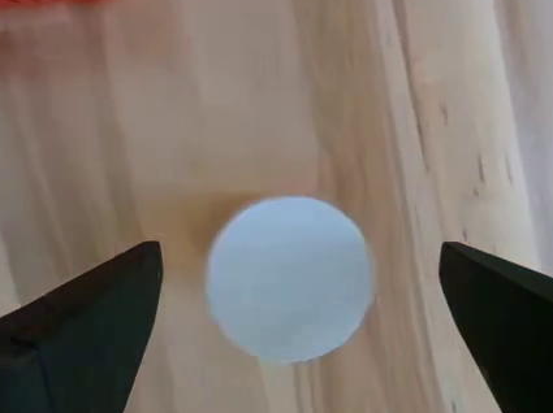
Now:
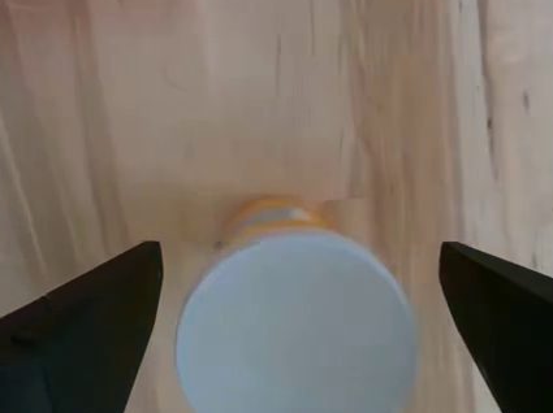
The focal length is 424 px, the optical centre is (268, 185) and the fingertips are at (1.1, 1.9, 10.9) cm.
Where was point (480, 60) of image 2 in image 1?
[407, 84]
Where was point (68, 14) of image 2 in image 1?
[89, 61]
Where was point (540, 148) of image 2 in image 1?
[458, 146]
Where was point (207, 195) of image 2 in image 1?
[204, 195]
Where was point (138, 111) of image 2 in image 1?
[147, 132]
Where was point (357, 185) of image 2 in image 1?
[323, 179]
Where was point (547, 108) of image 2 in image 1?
[459, 116]
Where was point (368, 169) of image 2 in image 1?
[331, 167]
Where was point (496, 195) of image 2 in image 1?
[429, 182]
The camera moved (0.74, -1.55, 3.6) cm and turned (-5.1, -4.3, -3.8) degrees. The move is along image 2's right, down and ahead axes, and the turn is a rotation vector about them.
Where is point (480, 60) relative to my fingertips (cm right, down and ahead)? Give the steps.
Match in image 1: (407, 84)
Lens distortion: small, but there's too little parallax to triangulate reliably
Depth by eye ~ 13.8 cm
Right of the camera = (x - centre x) * depth / focal length = (480 - 268) * 13.8 / 424 = 6.9 cm
Down from the camera = (y - centre y) * depth / focal length = (60 - 185) * 13.8 / 424 = -4.1 cm
Offset = (right, down, depth) - fingertips = (6.9, -4.1, 13.8) - (1.1, 1.9, 10.9) = (5.8, -6.0, 2.9) cm
If I closed now, would that point be between the fingertips? no
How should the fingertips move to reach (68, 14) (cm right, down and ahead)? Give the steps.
Match in image 1: (89, 61)
Lens distortion: small
Corrected for the turn = (89, 61) rotated by (5.1, 4.3, 3.8) degrees = (130, 12)
Shift in x = 130 - 68 = 62 px
Pixels from centre = 130 - 268 = -138 px
Depth = (focal length * move right - pixels from centre * move ahead) / shift = (424 * 0.74 - (-138) * 3.6) / 62 = (313.76 - (-496.8)) / 62 = 810.56 / 62 = 13.1 cm
Right of the camera = (x - centre x) * depth / focal length = (68 - 268) * 13.1 / 424 = -6.2 cm
Down from the camera = (y - centre y) * depth / focal length = (14 - 185) * 13.1 / 424 = -5.3 cm
Offset = (right, down, depth) - fingertips = (-6.2, -5.3, 13.1) - (1.1, 1.9, 10.9) = (-7.3, -7.2, 2.2) cm
If I closed now, would that point be between the fingertips? no
